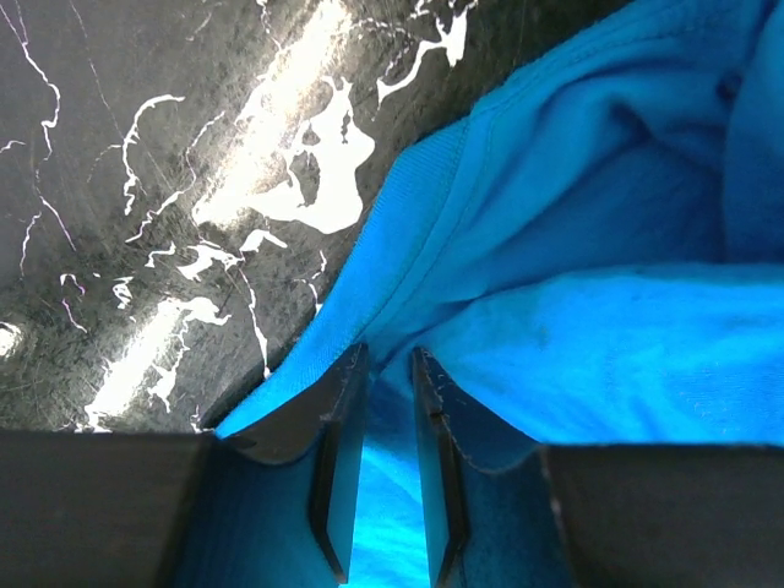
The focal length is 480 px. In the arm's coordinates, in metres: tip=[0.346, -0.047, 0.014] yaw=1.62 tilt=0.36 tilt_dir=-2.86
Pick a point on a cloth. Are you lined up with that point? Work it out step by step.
Cloth: at (578, 244)
Going straight down, the gripper lands at: (387, 360)
Error right in the image: about 0.051 m
Error up in the image: about 0.041 m
Image right, in the arm's axes = (cos(yaw), sin(yaw)) = (cos(1.62), sin(1.62)) = (-0.049, 0.999)
Image up, in the arm's axes = (-sin(yaw), cos(yaw)) = (-0.999, -0.049)
Move = error right * image right + error up * image up = 0.051 * (-0.049, 0.999) + 0.041 * (-0.999, -0.049) = (-0.043, 0.049) m
Goal = tip + move = (0.346, -0.047) + (-0.043, 0.049) = (0.303, 0.002) m
Distance to move = sqrt((-0.043)^2 + 0.049^2) = 0.065 m
Lined up (within 0.02 m)? 0.065 >= 0.02, so no
